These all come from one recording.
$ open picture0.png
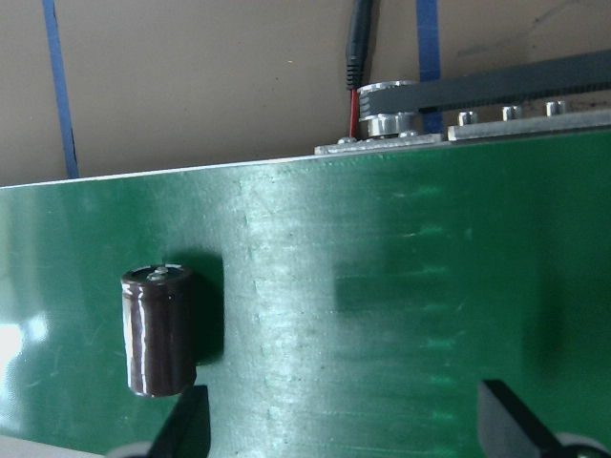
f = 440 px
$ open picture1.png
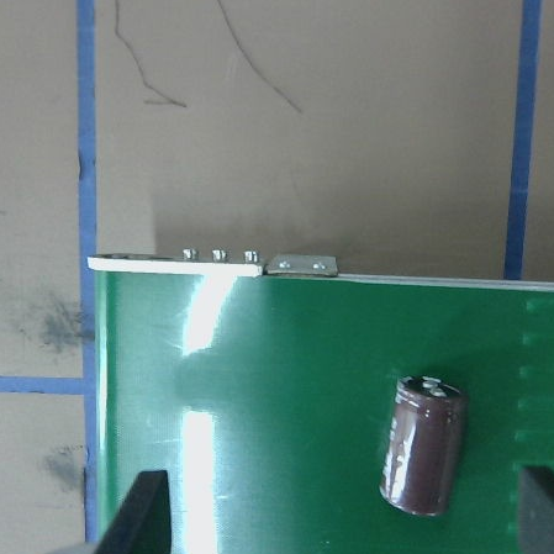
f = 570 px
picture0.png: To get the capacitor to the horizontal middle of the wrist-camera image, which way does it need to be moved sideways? Right.
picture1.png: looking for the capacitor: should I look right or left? Right.
